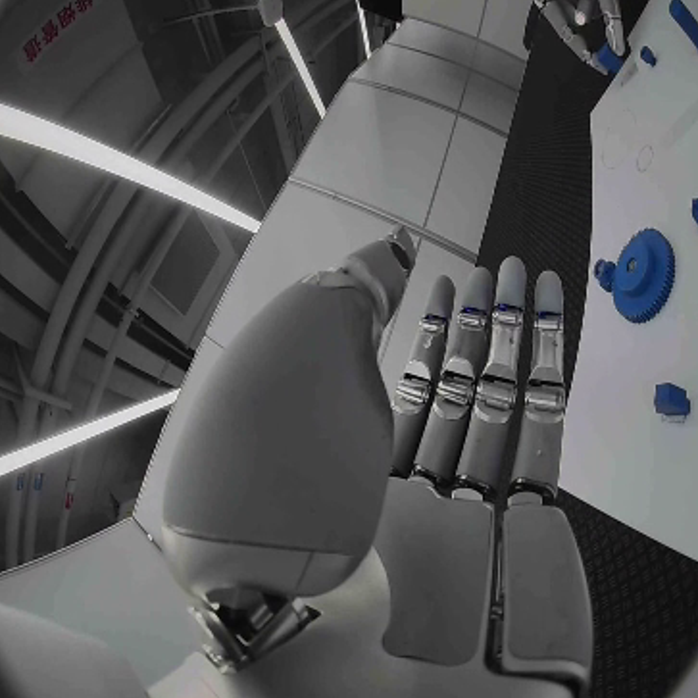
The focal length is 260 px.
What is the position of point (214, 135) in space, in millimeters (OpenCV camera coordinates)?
(-1447, -1777, 2204)

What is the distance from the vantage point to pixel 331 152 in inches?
56.63

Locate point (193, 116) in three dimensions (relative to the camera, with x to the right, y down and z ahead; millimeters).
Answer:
(-1420, -1634, 1744)

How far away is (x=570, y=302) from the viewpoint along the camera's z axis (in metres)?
0.202

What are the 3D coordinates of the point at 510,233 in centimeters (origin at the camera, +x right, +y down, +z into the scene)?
(28.6, -16.1, 39.3)

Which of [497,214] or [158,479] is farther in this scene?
[158,479]

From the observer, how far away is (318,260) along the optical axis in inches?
49.97

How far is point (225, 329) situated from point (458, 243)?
1233 mm

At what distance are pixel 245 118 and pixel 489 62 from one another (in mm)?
2586

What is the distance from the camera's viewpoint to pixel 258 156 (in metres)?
2.818

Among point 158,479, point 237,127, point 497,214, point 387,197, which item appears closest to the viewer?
point 497,214

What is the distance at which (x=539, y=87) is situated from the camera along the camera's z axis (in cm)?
39.1

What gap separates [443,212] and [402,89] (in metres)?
1.014

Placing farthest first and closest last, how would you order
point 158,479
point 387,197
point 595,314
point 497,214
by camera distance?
point 387,197 → point 158,479 → point 497,214 → point 595,314

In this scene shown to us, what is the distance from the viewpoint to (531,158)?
365 mm

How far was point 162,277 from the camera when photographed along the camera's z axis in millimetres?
2262

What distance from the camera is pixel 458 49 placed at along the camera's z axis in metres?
1.729

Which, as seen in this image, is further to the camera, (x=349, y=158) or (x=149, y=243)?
(x=149, y=243)

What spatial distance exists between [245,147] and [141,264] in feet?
5.165

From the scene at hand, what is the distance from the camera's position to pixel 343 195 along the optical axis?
4.441 ft

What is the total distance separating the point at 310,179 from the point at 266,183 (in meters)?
2.128

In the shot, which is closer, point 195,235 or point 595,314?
point 595,314

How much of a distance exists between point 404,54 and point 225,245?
2562mm
